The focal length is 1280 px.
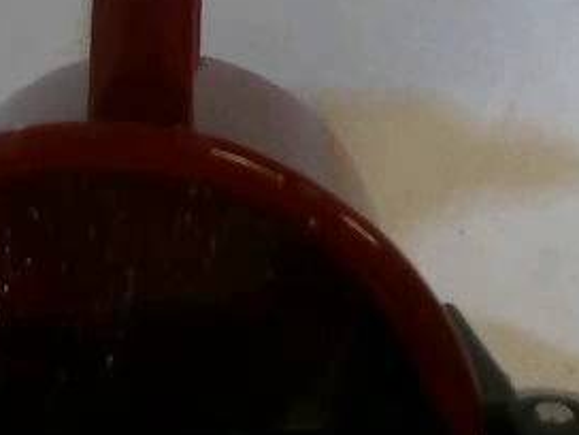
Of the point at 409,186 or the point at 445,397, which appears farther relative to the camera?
the point at 409,186

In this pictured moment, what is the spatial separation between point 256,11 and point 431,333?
133 mm

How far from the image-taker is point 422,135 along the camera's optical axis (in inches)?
10.36

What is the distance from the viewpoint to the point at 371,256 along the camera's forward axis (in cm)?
14.2

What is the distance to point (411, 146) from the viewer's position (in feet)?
0.86

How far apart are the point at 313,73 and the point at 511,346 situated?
0.07m

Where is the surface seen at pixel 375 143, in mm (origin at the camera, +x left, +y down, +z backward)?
(-18, -15, -264)

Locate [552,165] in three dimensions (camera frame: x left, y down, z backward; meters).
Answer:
(-0.052, -0.011, -0.262)

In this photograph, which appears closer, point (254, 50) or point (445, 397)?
point (445, 397)

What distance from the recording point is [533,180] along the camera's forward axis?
0.26 meters

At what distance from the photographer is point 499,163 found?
10.33 inches

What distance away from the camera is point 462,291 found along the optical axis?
0.869 feet

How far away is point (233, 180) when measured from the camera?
139 millimetres

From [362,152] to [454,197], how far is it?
0.02 m

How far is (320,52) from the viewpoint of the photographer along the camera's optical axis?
0.26m

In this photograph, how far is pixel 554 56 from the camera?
260 mm

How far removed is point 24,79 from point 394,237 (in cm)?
8.4

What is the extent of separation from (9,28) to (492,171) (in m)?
0.10

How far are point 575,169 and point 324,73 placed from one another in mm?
53

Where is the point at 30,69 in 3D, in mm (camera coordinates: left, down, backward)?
(55, -31, -269)
